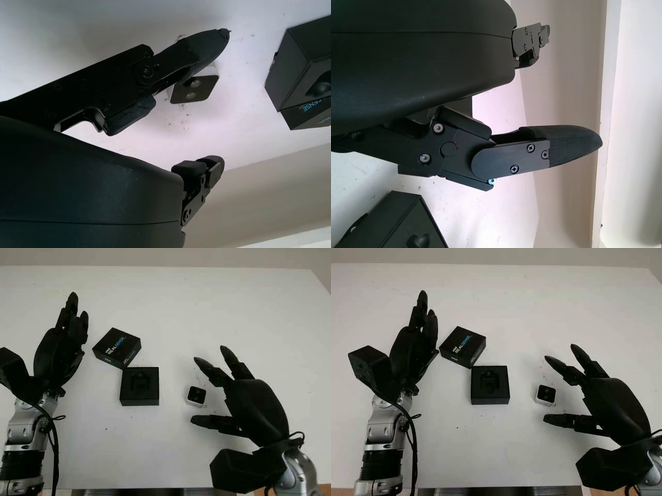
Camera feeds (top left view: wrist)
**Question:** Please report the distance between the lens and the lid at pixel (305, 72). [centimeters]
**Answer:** about 16.1 cm

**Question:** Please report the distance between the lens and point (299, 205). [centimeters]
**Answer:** about 78.7 cm

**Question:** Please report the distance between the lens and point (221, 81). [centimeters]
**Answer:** about 21.8 cm

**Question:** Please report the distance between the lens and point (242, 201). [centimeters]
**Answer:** about 82.8 cm

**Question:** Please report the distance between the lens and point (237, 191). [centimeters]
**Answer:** about 84.6 cm

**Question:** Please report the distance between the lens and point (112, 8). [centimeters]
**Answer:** about 12.1 cm

